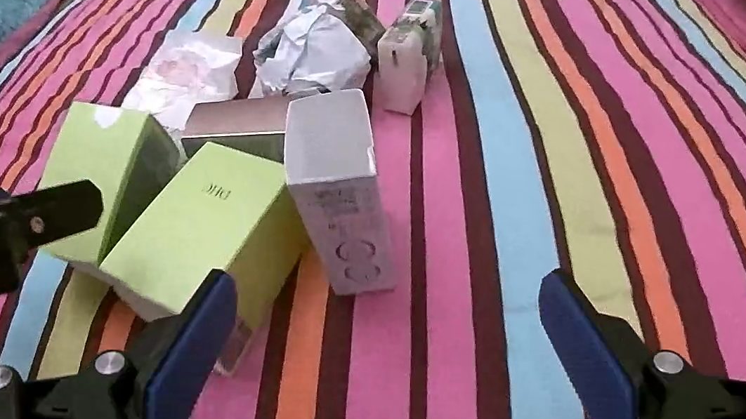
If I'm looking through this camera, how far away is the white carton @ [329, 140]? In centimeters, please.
Approximately 15.1 cm.
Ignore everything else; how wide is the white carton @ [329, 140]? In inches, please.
Approximately 1.1 in.
